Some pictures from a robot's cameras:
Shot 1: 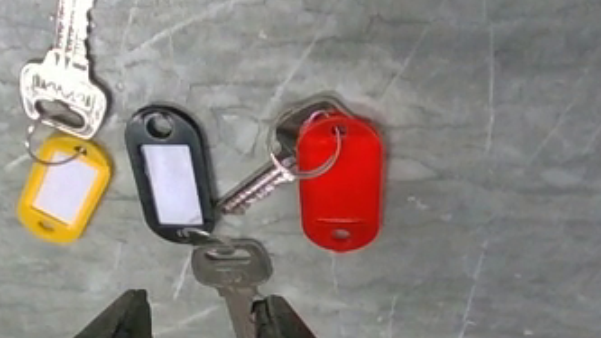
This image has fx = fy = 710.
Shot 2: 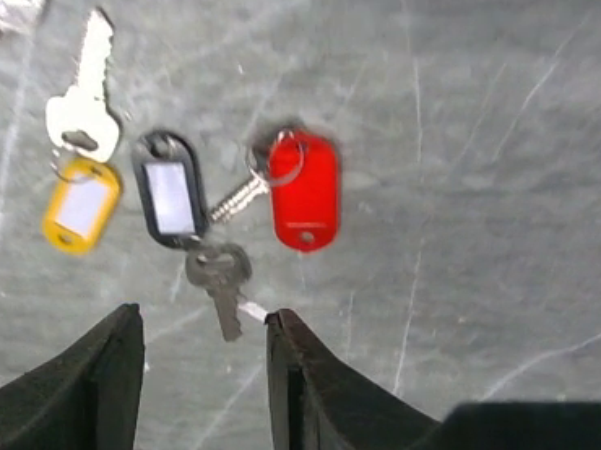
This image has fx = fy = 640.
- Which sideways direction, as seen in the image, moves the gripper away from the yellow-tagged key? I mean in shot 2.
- Right
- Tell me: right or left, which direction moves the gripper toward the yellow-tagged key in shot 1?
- Left
